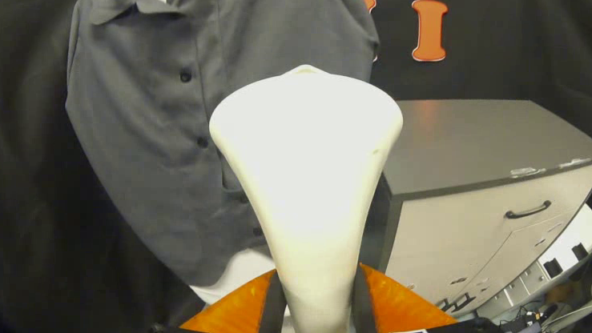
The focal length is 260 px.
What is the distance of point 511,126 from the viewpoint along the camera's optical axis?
414 millimetres

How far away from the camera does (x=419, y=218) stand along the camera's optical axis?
12.79 inches

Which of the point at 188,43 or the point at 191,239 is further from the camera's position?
the point at 191,239

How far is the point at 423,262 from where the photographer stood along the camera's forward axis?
1.361 ft

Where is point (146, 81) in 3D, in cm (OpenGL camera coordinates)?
(-18.4, 11.7, -26.5)

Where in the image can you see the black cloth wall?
[559, 27]

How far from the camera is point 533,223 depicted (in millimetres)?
365

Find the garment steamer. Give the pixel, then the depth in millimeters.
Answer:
(306,187), 120 millimeters

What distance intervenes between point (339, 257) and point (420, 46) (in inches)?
42.84

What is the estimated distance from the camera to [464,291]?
58.8cm

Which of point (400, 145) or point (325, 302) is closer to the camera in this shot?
point (325, 302)

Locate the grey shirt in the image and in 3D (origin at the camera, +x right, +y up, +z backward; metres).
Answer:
(199, 83), at (-0.119, 0.114, -0.290)

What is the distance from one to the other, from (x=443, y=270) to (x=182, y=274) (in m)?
0.551

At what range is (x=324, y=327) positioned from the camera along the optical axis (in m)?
0.118

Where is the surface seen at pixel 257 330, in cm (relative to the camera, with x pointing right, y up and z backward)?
(-1.6, -7.0, -7.9)

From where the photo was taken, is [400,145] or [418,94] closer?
[400,145]

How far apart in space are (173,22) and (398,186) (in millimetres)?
358

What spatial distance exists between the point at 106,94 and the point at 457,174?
0.482 m

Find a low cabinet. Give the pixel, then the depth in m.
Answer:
[487, 187], 0.291 m

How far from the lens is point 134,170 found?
332mm

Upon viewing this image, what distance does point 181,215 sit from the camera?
0.389 m
